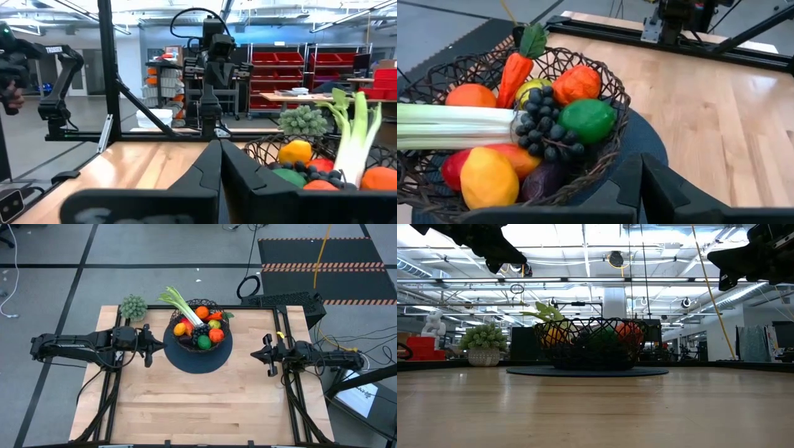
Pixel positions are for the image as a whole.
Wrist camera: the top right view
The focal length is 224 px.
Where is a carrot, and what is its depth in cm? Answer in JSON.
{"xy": [515, 69], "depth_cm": 37.3}
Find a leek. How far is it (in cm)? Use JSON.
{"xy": [452, 127], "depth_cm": 26.9}
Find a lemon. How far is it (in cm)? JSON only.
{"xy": [489, 177], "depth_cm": 22.7}
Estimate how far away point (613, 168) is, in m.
0.366
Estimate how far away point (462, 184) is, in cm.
22.4
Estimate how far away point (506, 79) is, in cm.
37.4
